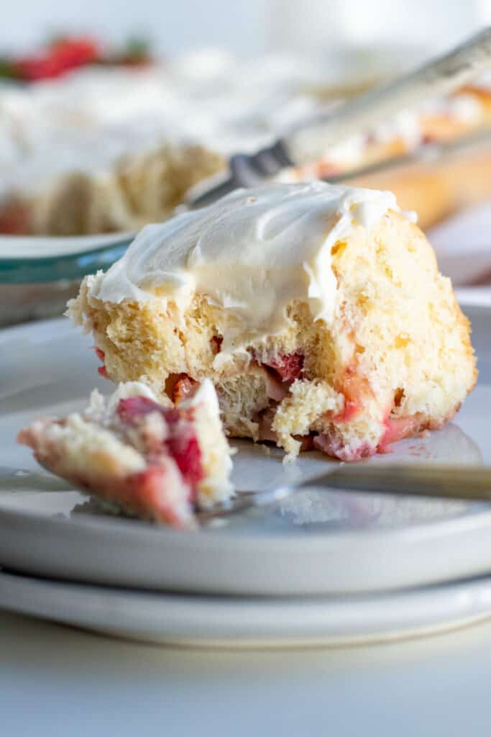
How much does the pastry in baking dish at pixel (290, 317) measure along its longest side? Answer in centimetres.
around 8.6 centimeters
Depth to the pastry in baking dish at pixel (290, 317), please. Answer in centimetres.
around 35.6 centimeters
